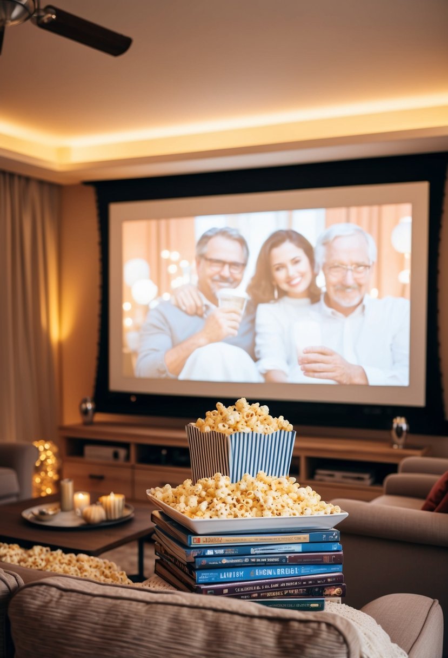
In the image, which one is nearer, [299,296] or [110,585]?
[110,585]

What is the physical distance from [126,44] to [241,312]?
99.4 inches

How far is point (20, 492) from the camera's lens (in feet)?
13.9

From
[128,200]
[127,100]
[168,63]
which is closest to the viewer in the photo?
[168,63]

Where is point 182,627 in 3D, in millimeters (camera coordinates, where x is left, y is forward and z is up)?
(56, 885, -404)

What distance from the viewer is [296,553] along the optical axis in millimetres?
1157

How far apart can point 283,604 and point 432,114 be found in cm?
386

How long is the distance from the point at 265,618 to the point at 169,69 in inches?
134

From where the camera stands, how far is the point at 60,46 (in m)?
3.40

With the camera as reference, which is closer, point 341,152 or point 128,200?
point 341,152

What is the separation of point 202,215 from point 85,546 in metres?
2.94

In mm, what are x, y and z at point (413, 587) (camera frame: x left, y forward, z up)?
(-685, 2363, -935)

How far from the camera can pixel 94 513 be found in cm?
313

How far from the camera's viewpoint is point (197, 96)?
4188mm

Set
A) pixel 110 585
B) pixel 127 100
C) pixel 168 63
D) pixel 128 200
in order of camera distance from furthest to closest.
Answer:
pixel 128 200 → pixel 127 100 → pixel 168 63 → pixel 110 585

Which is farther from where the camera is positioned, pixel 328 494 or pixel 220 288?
pixel 220 288

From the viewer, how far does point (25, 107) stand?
4477 mm

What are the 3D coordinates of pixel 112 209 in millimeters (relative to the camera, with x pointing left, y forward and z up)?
(930, 5426, 991)

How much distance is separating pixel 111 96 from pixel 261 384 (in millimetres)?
2253

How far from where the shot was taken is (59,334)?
19.1ft

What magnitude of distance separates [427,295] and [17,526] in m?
2.91

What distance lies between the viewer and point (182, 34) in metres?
3.25

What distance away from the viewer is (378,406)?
451 cm
